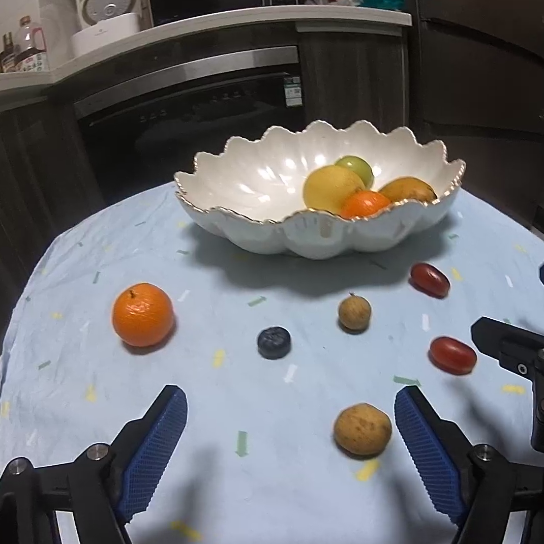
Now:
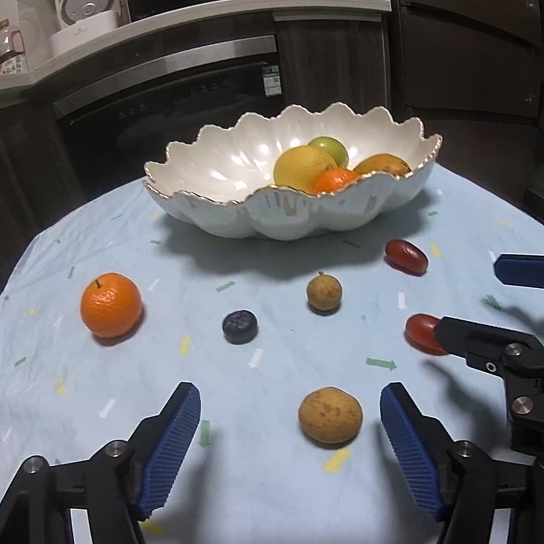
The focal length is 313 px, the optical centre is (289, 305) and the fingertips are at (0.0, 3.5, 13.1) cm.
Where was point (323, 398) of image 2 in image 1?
[358, 414]
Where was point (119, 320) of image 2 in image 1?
[152, 330]
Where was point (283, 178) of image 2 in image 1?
[314, 198]
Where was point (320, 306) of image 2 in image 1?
[350, 325]
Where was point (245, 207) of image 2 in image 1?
[283, 227]
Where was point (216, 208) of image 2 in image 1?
[252, 226]
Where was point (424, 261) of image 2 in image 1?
[446, 284]
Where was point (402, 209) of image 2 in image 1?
[426, 232]
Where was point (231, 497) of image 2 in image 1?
[267, 504]
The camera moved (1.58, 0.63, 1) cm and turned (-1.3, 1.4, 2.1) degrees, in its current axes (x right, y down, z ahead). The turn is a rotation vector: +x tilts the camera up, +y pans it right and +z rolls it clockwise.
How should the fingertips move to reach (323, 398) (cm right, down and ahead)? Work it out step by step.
In image 1: (358, 414)
Lens distortion: too large to triangulate
Depth ~ 12.6 cm
Right of the camera ~ 1.4 cm
Down from the camera ~ 3.9 cm
Offset = (right, down, depth) - fingertips = (1.4, 3.9, 12.6) - (0.0, 3.5, 13.1) = (1.4, 0.4, -0.5) cm
Between the fingers? yes
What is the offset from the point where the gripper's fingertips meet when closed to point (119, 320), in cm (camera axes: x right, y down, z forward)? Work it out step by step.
In image 1: (152, 330)
Lens distortion: too large to triangulate
Depth ~ 18.4 cm
Right of the camera ~ -11.2 cm
Down from the camera ~ 1.0 cm
Offset = (right, down, depth) - fingertips = (-11.2, 1.0, 18.4) - (0.0, 3.5, 13.1) = (-11.2, -2.5, 5.3) cm
Between the fingers? no
